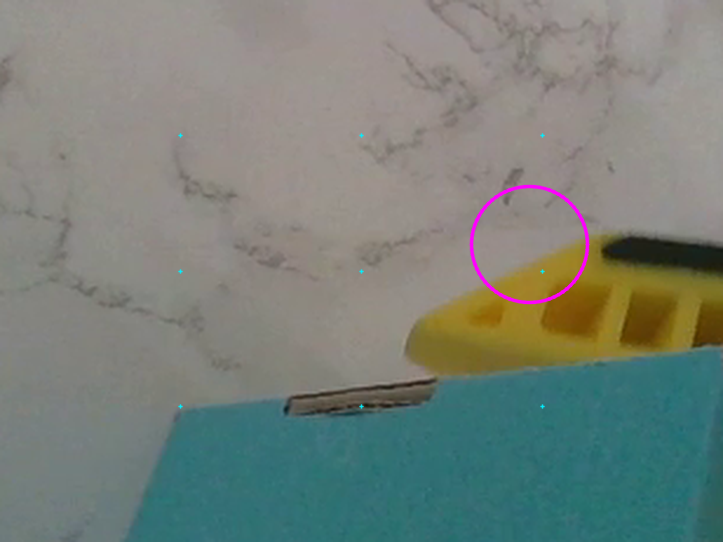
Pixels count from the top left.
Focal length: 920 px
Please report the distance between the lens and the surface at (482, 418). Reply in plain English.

From the lens, the surface at (482, 418) is about 12.4 centimeters away.

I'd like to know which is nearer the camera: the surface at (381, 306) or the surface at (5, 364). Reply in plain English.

Of the two, the surface at (381, 306) and the surface at (5, 364), the one nearest the camera is the surface at (5, 364).

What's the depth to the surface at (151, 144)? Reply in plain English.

Measured from the camera, the surface at (151, 144) is 20.3 centimeters away.

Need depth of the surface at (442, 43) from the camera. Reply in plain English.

The camera's distance to the surface at (442, 43) comes out to 26.5 centimeters.

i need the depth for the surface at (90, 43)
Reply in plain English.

From the viewpoint of this photo, the surface at (90, 43) is 19.8 centimeters away.

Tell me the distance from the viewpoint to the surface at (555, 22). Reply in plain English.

The surface at (555, 22) is at a depth of 30.0 centimeters.

